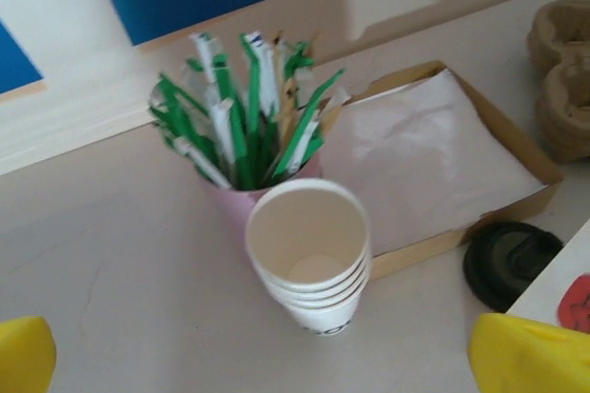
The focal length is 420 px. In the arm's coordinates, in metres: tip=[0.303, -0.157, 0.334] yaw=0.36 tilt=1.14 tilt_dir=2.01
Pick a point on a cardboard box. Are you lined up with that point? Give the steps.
Cardboard box: pixel (518, 143)
Going straight down, the gripper lands: below the image
Error right in the image ~ 0.234 m
Error up in the image ~ 0.275 m
Image right, in the arm's axes = (cos(yaw), sin(yaw)) = (cos(0.36), sin(0.36)) = (0.936, 0.352)
Image up, in the arm's axes = (-sin(yaw), cos(yaw)) = (-0.352, 0.936)
Move = error right * image right + error up * image up = 0.234 * (0.936, 0.352) + 0.275 * (-0.352, 0.936) = (0.122, 0.340) m
Goal = tip + move = (0.303, -0.157) + (0.122, 0.340) = (0.425, 0.183) m
Length of the move = sqrt(0.122**2 + 0.340**2) = 0.361 m
Lined up (within 0.02 m)? 0.361 >= 0.02, so no
